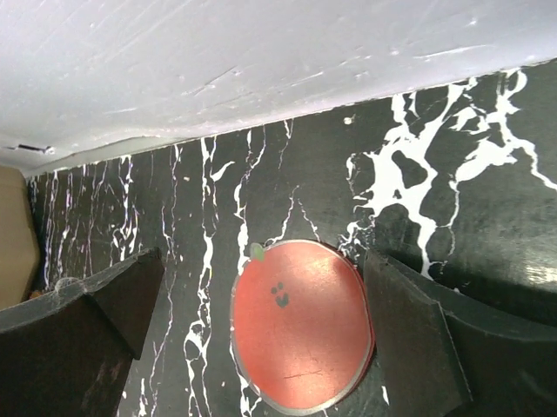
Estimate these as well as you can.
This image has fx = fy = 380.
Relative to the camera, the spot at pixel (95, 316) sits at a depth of 9.6 centimeters.
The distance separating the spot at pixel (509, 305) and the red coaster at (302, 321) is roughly 8.7 centimeters.
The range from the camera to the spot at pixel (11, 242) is 46.7 centimeters.
